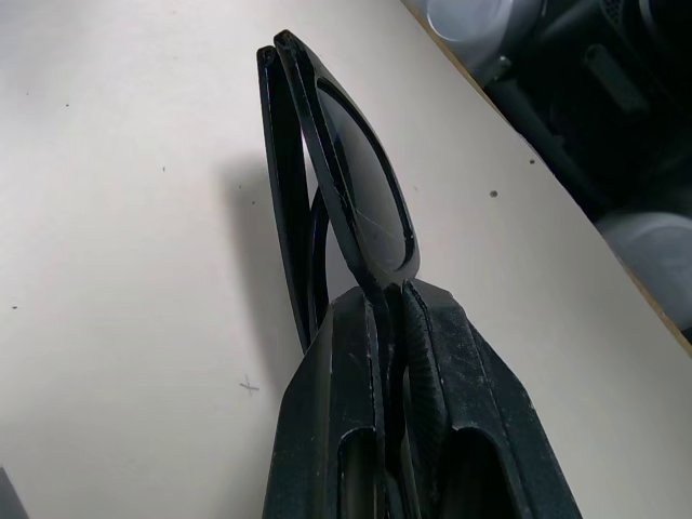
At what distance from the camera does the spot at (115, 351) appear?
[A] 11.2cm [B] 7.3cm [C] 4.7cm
A
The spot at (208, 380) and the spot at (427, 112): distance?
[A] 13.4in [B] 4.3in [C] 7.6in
B
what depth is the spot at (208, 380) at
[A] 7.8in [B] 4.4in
B
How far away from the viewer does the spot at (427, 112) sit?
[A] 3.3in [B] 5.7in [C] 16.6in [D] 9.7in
B
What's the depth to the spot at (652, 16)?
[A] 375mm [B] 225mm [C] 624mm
B
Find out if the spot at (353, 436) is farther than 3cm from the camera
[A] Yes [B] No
A
